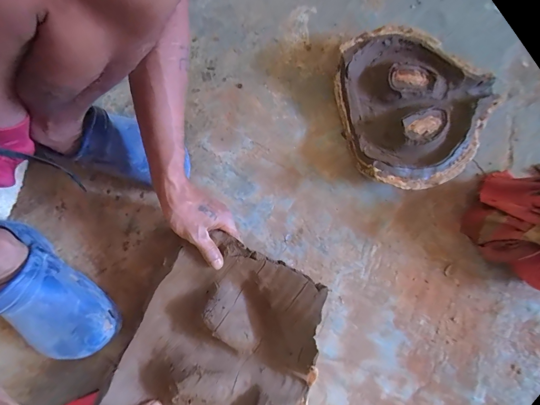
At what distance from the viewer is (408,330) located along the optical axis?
0.453m

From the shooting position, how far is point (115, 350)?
44.8 cm

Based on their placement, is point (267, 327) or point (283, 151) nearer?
point (267, 327)

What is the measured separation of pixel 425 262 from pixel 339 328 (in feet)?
0.605

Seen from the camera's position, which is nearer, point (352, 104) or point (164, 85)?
point (164, 85)

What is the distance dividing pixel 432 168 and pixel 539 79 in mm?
312

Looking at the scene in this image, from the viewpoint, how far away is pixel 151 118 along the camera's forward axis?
0.336 metres

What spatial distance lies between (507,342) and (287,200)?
421mm

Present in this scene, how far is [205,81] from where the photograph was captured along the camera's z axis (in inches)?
20.44

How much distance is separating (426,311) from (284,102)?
0.435 metres

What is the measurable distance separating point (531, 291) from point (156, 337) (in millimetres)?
599

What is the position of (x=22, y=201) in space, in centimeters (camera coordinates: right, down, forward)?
(-42.1, -0.1, 47.5)

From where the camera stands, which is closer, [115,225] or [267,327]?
[267,327]

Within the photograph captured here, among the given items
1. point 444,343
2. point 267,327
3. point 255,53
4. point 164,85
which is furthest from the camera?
point 255,53

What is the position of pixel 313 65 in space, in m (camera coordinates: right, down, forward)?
(0.080, -0.256, 0.521)

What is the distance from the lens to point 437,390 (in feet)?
1.441

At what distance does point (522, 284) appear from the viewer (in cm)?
45.7

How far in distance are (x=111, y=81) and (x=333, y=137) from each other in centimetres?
35.8

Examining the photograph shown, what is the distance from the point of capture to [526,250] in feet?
1.354

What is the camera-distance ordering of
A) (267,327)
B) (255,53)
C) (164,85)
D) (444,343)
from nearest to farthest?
(164,85)
(267,327)
(444,343)
(255,53)

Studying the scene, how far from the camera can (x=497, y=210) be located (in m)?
0.447

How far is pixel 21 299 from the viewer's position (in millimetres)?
363

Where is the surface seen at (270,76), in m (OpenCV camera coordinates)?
(0.000, -0.238, 0.527)
